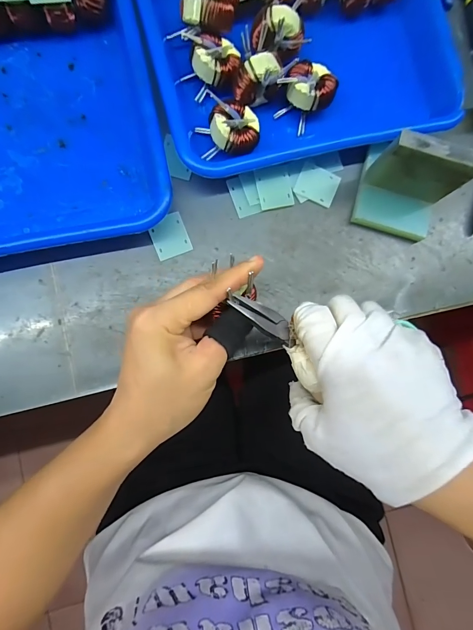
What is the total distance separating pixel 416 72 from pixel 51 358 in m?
0.40

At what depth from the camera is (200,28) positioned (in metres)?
0.26

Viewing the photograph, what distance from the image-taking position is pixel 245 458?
17.65 inches

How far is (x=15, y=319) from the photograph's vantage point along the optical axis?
10.28 inches

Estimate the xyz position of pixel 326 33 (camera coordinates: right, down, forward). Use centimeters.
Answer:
(8.4, -26.2, 30.8)

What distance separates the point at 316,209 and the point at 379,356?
154 mm

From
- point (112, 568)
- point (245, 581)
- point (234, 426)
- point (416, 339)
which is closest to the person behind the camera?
point (416, 339)

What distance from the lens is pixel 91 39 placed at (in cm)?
28.0

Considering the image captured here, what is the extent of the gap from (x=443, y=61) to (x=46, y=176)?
1.149 feet

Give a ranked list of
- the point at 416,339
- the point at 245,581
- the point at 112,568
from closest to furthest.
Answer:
1. the point at 416,339
2. the point at 245,581
3. the point at 112,568

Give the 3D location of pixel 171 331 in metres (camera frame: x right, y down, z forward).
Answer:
(-0.039, 0.010, 0.195)

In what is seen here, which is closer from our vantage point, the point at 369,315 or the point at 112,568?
the point at 369,315

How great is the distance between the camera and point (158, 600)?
0.750 ft

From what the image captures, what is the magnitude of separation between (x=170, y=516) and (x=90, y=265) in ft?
0.87

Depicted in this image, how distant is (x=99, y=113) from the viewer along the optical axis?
277mm

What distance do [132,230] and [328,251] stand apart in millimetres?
162

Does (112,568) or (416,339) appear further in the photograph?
(112,568)

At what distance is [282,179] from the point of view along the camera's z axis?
28.3cm

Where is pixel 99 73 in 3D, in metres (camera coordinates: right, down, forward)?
(-0.116, -0.204, 0.279)

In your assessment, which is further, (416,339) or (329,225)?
(329,225)

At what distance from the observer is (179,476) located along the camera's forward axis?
40.8 centimetres

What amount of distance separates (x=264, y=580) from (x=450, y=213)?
0.34 meters

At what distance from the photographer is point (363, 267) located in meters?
0.29
